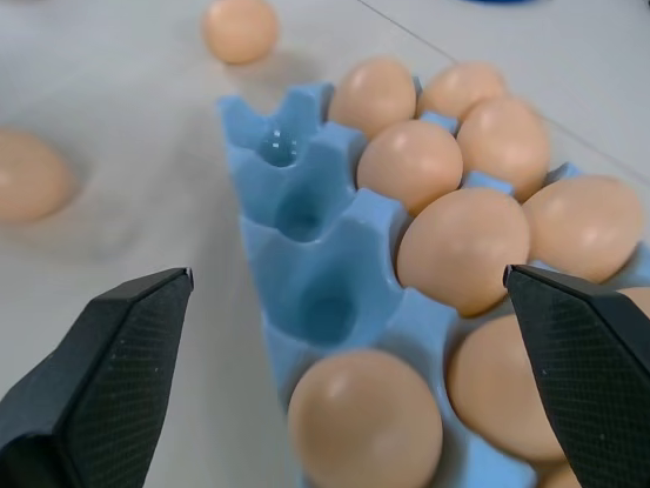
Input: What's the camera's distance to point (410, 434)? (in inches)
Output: 4.4 in
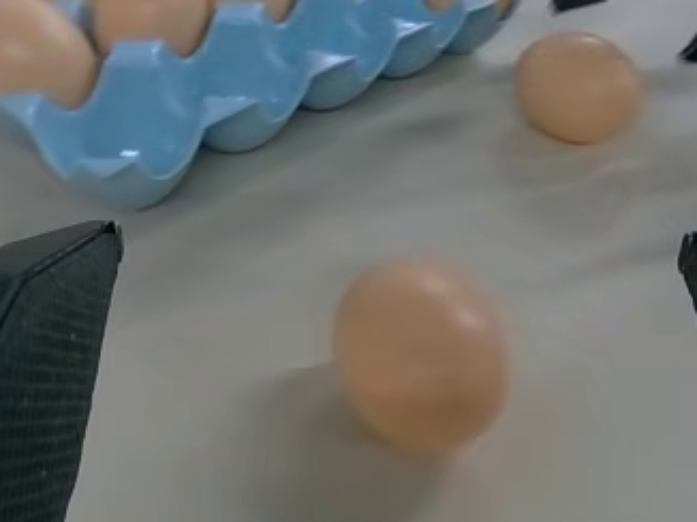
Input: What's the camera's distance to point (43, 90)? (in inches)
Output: 10.1 in
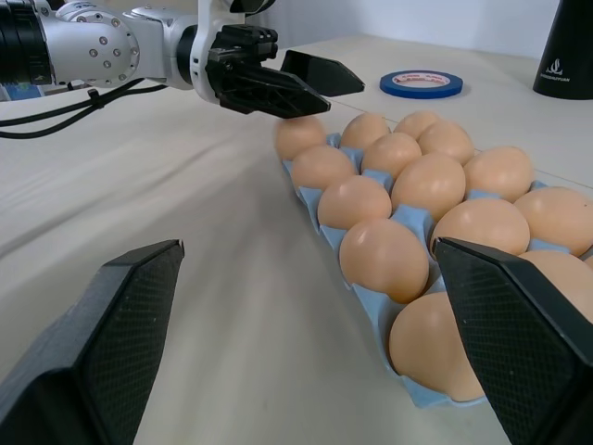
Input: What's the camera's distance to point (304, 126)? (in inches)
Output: 11.4 in
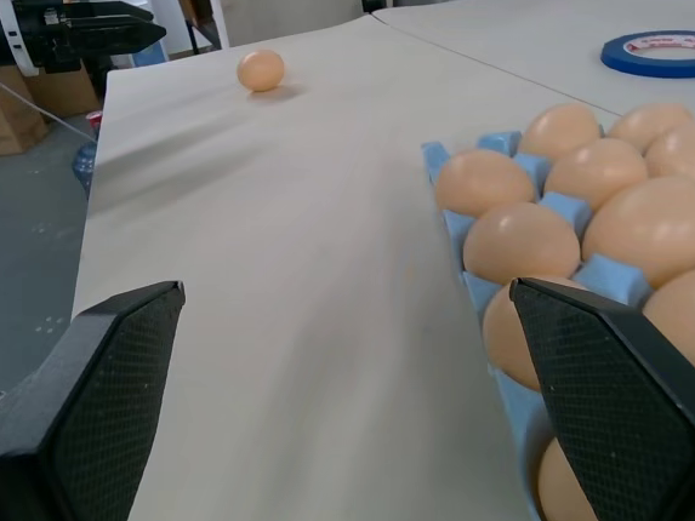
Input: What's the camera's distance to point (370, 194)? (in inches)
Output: 12.5 in
